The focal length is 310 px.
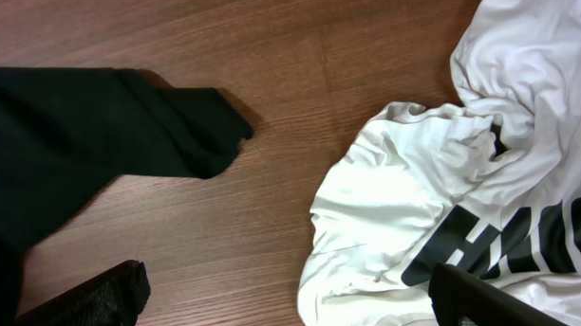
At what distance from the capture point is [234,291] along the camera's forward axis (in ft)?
1.014

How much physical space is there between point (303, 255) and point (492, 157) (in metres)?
0.191

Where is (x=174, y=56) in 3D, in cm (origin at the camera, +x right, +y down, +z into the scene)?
(-11.0, -10.1, 29.0)

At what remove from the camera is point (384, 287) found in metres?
0.280

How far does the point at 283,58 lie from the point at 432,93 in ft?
0.451

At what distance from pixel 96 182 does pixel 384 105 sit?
0.956 feet

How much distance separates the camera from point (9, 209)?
1.034 feet

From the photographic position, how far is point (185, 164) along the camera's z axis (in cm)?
29.8

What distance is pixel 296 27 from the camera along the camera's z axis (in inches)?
10.95

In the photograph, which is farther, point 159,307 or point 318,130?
point 159,307

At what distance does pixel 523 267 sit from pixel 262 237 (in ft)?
0.772

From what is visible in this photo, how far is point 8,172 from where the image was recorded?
0.311 meters

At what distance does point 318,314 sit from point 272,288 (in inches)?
1.97

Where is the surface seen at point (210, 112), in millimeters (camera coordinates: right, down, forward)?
(-76, -48, 290)

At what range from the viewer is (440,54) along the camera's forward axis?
0.271 m

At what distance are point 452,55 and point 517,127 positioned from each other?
83 millimetres

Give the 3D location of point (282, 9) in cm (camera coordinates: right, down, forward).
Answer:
(-0.7, -13.8, 27.8)

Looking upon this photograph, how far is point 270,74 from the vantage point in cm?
28.4

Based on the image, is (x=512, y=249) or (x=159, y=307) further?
(x=159, y=307)

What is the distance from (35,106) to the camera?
305 mm
